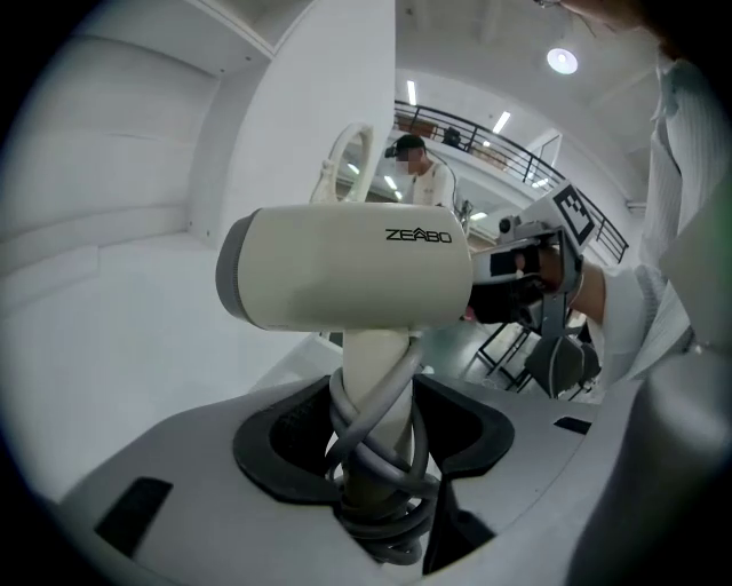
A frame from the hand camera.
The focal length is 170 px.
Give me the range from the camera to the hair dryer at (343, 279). 6.7 centimeters
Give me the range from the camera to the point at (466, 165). 268.3 centimeters
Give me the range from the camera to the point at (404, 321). 7.4 centimeters
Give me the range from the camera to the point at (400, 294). 6.9 centimeters
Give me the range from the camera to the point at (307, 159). 77.9 centimeters
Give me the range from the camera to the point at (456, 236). 7.2 centimeters
